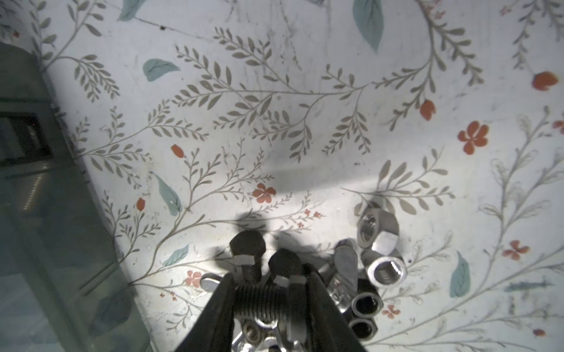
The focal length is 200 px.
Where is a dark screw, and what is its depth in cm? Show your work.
Location: (247, 245)
Edge pixels: (233, 261), (264, 253)
Span in the image = sqrt((264 - 233)^2 + (261 - 253)^2) = 32 px
Actual span ≈ 2.0 cm
Depth = focal length * actual span / span in the image = 200 * 2.0 / 32 = 12.5 cm
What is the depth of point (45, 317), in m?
0.110
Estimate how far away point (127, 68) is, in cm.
12.4
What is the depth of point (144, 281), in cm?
16.4
